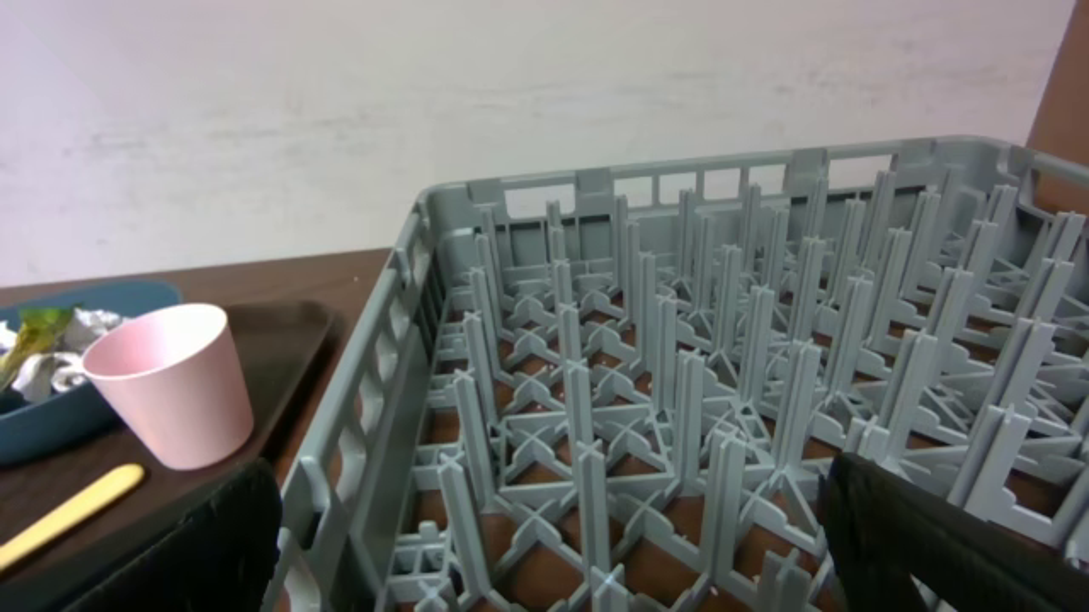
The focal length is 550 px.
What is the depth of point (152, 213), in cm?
59.1
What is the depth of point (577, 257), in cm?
50.9
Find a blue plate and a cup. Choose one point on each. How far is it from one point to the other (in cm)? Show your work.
Blue plate: pixel (43, 425), depth: about 34.3 cm
Cup: pixel (164, 342), depth: about 34.7 cm
Difference in the image plane: about 9.0 cm
Depth difference = 34.7 - 34.3 = 0.4 cm
Total distance = sqrt(difference in the image plane^2 + depth difference^2) = sqrt(9.0^2 + 0.4^2) = 9.0 cm
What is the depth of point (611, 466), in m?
0.301
